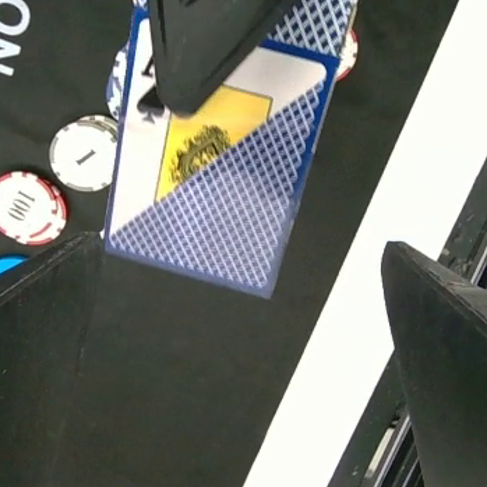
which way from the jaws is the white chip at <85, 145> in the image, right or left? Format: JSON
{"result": "left"}

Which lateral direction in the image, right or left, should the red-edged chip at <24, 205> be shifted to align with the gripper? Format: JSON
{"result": "right"}

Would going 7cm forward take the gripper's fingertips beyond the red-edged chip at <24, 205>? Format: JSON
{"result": false}

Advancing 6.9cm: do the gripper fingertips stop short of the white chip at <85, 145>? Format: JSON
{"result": true}

